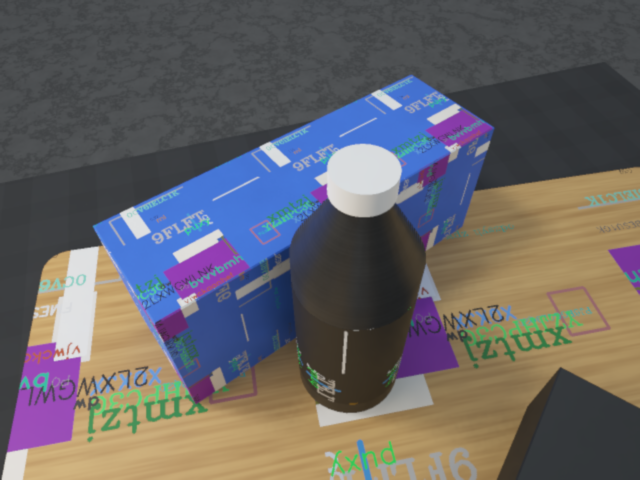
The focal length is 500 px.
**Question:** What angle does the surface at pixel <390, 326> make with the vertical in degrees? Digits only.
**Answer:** 0

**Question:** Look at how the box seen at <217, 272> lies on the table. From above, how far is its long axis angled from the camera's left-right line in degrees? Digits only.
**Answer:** 37

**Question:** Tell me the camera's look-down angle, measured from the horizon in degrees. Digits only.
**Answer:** 51

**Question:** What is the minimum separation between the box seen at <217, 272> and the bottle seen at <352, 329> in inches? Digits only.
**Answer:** 0.2

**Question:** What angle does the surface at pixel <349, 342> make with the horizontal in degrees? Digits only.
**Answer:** 90

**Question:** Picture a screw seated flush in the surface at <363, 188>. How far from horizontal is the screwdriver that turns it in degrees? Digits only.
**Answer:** 90

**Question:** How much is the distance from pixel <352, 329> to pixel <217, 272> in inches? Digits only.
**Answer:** 3.1

